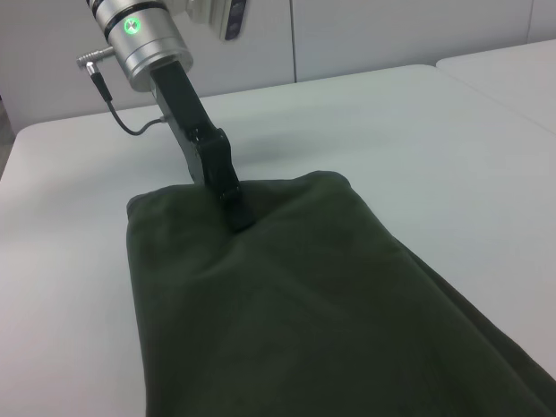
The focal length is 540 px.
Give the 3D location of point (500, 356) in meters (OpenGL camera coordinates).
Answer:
(0.136, -0.090, -0.332)

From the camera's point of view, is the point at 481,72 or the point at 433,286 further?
the point at 481,72

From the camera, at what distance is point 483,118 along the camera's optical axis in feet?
2.112

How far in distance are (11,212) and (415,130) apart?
1.459 feet

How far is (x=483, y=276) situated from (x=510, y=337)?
0.064 m

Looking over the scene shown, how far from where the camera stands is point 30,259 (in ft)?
1.547

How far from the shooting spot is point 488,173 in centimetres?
53.3

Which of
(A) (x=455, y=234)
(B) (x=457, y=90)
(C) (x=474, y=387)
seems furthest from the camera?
(B) (x=457, y=90)

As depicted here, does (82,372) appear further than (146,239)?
No

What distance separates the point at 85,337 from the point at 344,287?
187mm

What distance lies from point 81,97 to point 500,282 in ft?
1.920

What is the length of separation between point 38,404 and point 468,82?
651 mm

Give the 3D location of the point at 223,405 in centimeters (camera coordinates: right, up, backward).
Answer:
(-3.2, -11.5, -31.7)

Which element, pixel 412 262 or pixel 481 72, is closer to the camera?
pixel 412 262

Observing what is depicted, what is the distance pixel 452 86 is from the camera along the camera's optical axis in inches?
29.23

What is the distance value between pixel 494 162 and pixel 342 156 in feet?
0.509

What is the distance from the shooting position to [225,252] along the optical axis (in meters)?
0.443

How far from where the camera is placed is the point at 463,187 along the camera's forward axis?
51.4cm

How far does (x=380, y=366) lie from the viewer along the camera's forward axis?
13.15 inches

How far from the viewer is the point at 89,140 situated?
0.687 meters

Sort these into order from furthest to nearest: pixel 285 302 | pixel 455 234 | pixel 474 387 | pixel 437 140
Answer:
pixel 437 140
pixel 455 234
pixel 285 302
pixel 474 387

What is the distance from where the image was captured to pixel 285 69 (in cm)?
81.4

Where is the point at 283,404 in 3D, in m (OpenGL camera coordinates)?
(0.003, -0.113, -0.314)
